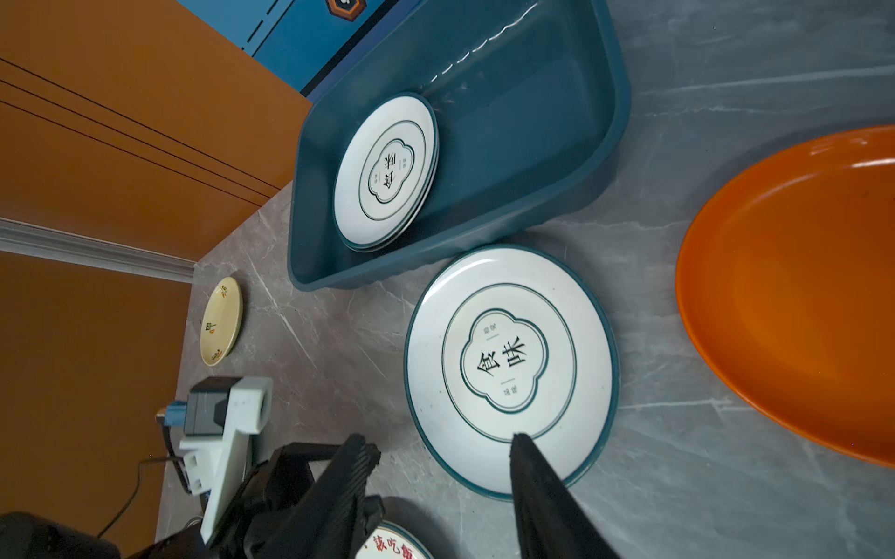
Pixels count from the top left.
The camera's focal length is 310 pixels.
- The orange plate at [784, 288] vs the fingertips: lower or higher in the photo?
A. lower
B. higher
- B
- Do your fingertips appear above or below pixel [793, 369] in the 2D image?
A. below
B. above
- A
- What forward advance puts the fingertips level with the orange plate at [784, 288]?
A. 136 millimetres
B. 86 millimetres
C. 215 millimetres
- B
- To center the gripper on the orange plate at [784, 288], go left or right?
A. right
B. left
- A
